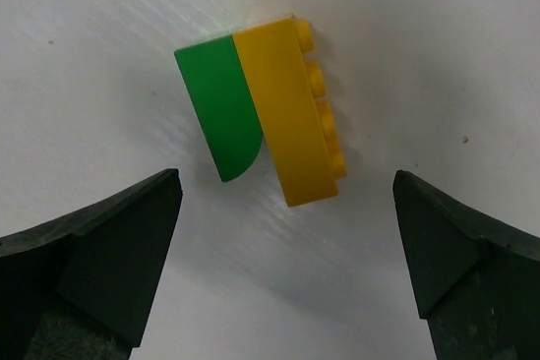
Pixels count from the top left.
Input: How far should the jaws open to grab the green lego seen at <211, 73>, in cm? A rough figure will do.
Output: About 2 cm.
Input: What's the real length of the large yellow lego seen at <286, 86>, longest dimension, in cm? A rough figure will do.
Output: About 6 cm.
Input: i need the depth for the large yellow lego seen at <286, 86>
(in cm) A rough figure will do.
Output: About 12 cm.
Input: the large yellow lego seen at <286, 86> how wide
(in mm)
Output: About 24 mm.
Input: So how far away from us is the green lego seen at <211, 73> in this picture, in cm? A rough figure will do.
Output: About 12 cm.
